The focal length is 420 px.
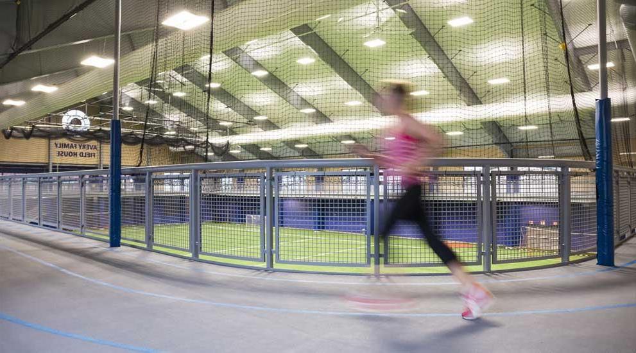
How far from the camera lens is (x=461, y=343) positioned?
2.69 m

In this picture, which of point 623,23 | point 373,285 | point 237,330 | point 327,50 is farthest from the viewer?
point 327,50

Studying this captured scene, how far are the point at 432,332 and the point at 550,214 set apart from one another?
3162 mm

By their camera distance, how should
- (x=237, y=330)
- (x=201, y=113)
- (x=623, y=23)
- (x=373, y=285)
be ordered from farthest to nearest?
(x=201, y=113), (x=623, y=23), (x=373, y=285), (x=237, y=330)

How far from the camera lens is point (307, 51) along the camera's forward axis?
16.7 metres

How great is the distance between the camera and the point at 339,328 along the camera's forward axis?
3.01m

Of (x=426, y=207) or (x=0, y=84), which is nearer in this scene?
(x=426, y=207)

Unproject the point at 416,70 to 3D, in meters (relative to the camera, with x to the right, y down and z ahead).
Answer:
(3.94, -4.24, 16.73)

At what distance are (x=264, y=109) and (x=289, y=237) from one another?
17.8 metres

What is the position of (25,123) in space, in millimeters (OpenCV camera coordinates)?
(-15804, -2859, 22516)

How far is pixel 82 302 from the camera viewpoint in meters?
3.69

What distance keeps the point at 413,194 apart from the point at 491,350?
3.84 feet

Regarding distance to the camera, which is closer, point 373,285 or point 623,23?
point 373,285

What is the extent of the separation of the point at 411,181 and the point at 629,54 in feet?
46.0

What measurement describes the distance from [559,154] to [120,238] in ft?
62.0

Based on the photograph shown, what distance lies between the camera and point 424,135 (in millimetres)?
3146

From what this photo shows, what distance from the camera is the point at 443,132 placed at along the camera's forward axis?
64.6ft

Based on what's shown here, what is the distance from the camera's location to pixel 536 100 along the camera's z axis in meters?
15.7

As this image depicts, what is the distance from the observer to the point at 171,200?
6.21 meters

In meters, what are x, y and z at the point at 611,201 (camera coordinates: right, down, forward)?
(3.55, 0.31, 5.04)

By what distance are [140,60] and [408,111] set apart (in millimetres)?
9388

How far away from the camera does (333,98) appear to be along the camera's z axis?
792 inches

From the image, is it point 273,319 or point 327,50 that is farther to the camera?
point 327,50
